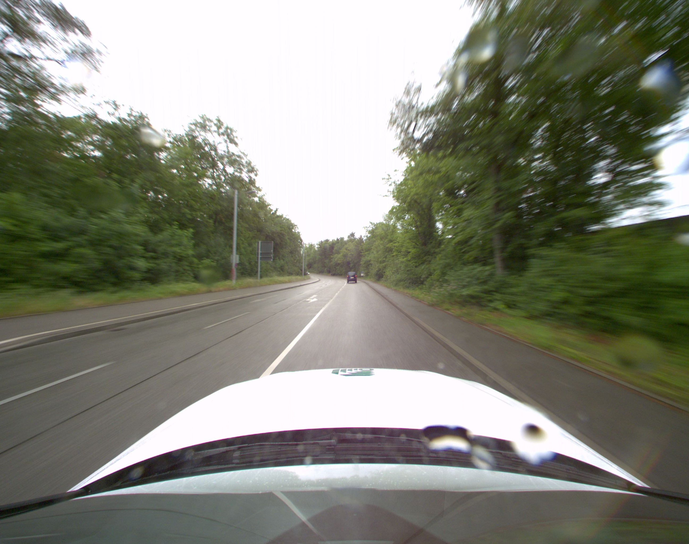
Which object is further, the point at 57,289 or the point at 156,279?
the point at 156,279

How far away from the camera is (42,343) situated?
5.80m

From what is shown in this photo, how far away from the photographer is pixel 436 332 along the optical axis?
5.95 meters

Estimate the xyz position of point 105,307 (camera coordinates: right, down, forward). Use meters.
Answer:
(-9.63, 1.45, 10.18)

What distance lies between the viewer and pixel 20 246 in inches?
369

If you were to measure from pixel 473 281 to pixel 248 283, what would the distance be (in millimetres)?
21213

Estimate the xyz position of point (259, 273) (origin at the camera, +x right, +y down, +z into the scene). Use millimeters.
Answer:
(-10376, 348, 29841)

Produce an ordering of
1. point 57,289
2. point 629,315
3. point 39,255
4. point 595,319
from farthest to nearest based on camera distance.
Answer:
point 57,289 → point 39,255 → point 595,319 → point 629,315

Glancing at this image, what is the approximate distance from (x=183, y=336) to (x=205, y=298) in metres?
9.83

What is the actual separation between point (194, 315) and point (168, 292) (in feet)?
22.0

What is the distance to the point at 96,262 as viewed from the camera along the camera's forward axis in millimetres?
11539

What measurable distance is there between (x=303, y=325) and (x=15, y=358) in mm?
5498

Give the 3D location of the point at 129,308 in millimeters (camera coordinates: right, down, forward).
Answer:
(-8769, 1497, 10265)

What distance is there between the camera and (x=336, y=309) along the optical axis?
1091 centimetres

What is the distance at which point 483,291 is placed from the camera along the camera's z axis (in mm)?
9387

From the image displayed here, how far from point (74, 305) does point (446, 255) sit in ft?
57.0

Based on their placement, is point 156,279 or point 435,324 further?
point 156,279

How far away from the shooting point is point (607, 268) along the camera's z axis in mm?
5238

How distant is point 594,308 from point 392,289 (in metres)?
16.4

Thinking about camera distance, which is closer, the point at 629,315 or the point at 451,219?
the point at 629,315

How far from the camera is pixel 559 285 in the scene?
577 cm

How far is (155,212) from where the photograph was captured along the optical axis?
20038 millimetres

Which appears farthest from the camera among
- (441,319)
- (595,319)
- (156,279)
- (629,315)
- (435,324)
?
(156,279)
